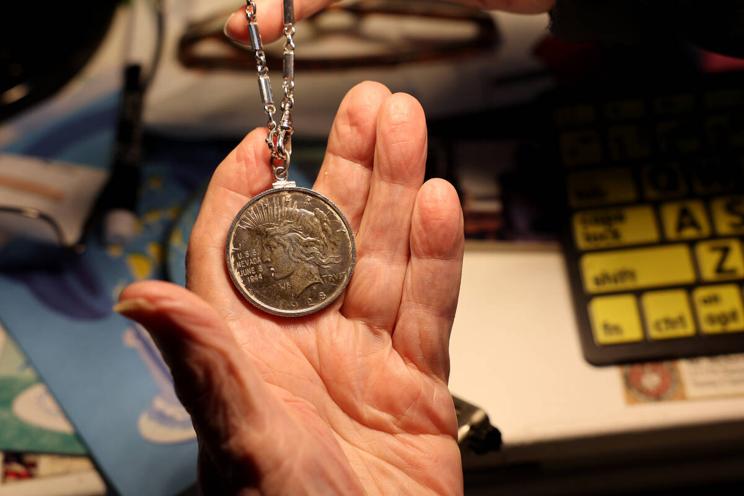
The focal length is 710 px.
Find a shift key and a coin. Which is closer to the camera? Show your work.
Shift key: pixel (636, 268), depth ≈ 25.7 cm
Coin: pixel (290, 250), depth ≈ 21.9 cm
Compare the depths: 21.9 < 25.7
Closer to the camera: coin
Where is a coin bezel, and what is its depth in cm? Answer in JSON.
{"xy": [263, 305], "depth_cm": 20.7}
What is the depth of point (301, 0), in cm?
24.2
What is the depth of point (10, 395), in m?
0.236
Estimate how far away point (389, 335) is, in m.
0.210
